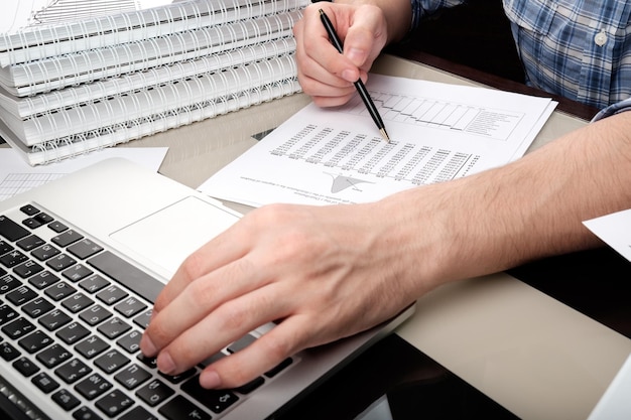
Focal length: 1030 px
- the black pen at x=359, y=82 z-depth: 924 millimeters
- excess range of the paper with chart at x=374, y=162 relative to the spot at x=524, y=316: 157 millimeters
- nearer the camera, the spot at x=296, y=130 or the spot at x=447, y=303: The spot at x=447, y=303
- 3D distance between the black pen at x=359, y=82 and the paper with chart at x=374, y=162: 103 millimeters
